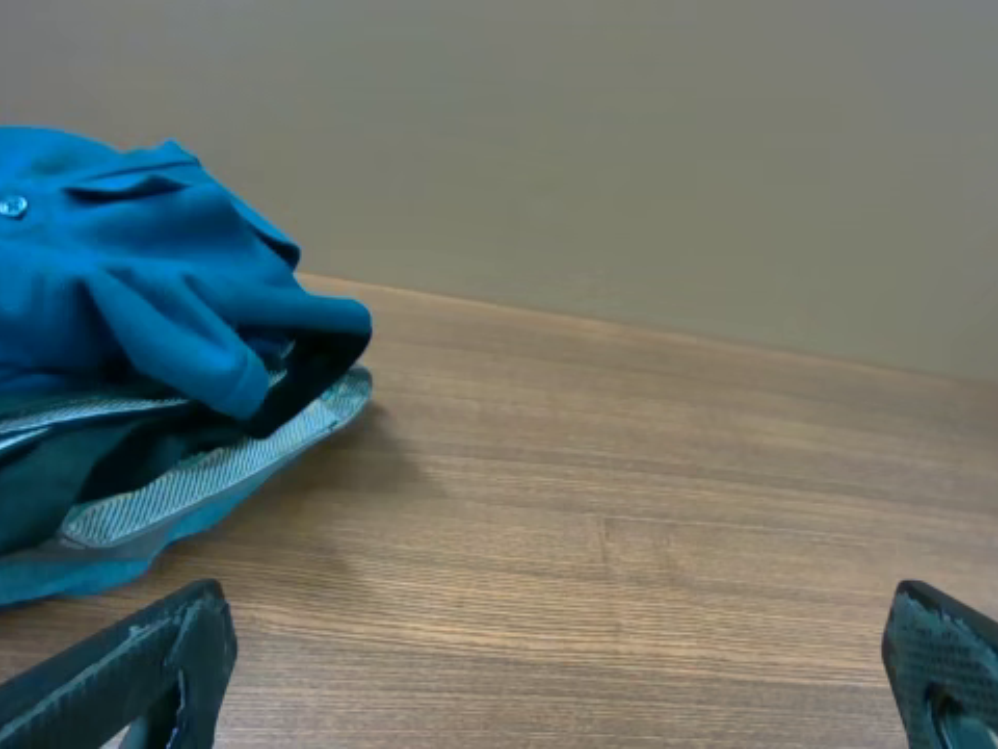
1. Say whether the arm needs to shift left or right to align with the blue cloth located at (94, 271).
The answer is left.
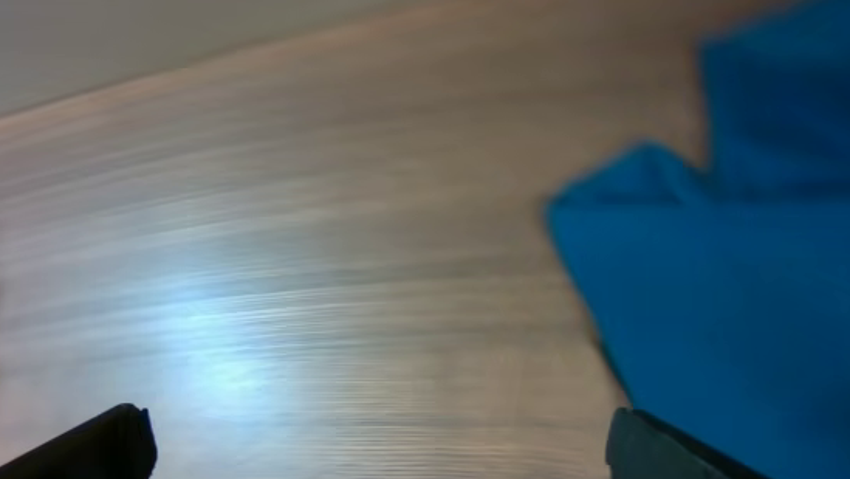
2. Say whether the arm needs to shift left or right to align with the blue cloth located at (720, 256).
The answer is right.
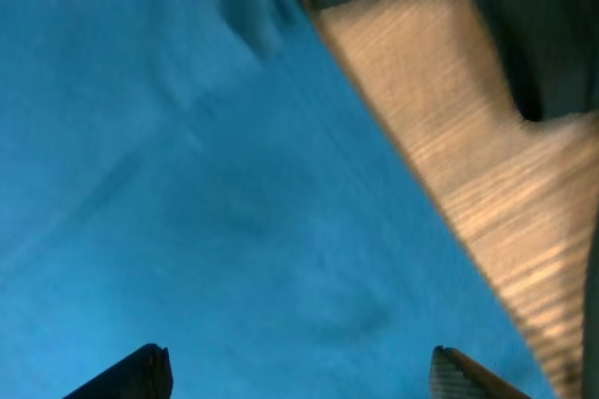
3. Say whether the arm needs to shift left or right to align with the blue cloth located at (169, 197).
The answer is left.
